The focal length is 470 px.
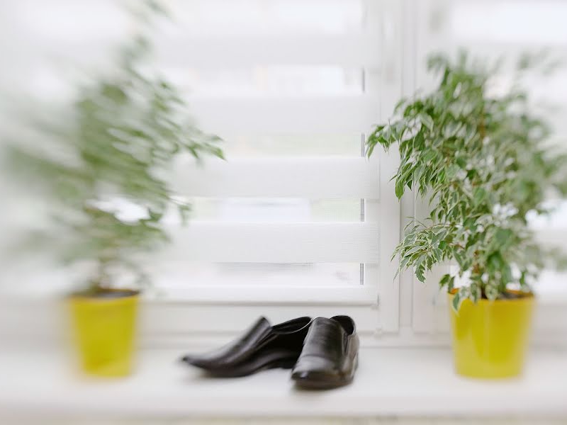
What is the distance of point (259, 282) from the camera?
3.49 ft

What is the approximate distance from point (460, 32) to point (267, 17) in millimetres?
405

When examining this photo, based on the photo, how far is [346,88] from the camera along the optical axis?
107 centimetres

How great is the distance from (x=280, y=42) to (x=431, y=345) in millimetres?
745

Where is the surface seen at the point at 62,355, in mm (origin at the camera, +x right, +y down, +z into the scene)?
(-303, 196, 645)

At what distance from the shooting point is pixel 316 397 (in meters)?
0.79

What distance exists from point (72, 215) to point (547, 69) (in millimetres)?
779

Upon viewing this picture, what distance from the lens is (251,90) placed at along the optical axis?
1.05 m

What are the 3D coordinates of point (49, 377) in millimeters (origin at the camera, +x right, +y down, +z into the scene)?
(-317, 224, 637)

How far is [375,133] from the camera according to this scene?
0.88 m

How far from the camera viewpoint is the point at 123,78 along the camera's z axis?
0.81 metres

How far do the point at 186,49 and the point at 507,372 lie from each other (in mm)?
892

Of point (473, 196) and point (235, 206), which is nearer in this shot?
point (473, 196)

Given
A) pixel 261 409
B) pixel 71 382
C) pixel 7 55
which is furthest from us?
pixel 261 409

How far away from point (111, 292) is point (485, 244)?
628mm

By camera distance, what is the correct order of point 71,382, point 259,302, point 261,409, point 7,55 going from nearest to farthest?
point 7,55, point 71,382, point 261,409, point 259,302

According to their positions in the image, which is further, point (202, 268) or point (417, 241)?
point (202, 268)

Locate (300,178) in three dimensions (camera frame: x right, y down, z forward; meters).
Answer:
(0.04, -0.07, 1.03)

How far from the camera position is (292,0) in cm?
103

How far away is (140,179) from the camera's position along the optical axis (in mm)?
853

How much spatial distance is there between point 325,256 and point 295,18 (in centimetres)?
53

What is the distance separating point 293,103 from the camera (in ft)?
3.39
